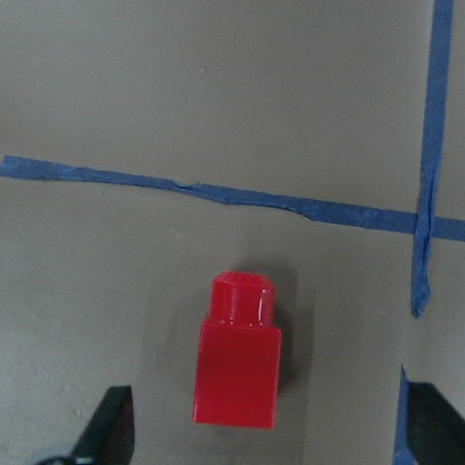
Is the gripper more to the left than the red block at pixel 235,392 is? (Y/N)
N.
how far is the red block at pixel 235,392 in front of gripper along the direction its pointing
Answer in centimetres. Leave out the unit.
0.8
